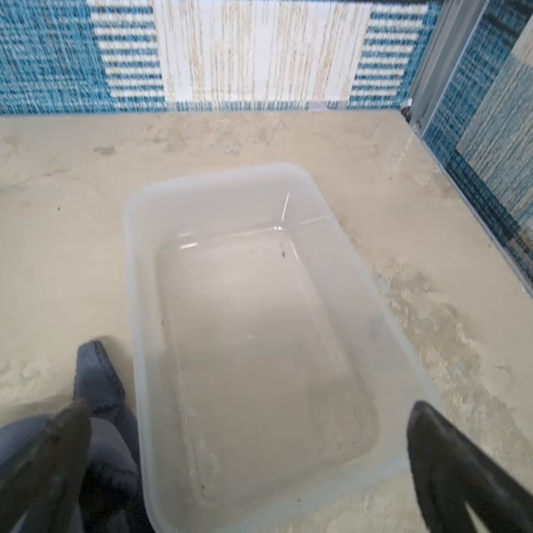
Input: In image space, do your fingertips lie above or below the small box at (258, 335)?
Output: below
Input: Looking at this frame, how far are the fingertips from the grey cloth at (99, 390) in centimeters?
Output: 15.3 cm
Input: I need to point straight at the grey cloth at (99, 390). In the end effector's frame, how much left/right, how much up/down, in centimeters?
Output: left by 9.8 cm and down by 8.3 cm
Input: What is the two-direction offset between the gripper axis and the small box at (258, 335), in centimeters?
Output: right by 0.4 cm and down by 8.4 cm
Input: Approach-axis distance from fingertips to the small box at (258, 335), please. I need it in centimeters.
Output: 13.2 cm
